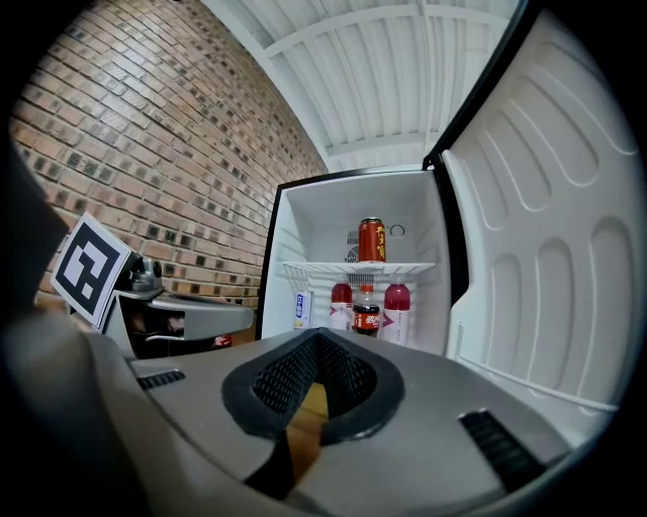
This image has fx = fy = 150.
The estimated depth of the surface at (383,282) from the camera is 45 cm.
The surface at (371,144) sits 165 cm from the camera.
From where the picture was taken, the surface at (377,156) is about 179 cm away.
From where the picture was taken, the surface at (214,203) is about 58 cm away.
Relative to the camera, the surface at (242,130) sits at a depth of 65 cm.
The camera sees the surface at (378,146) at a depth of 163 cm.
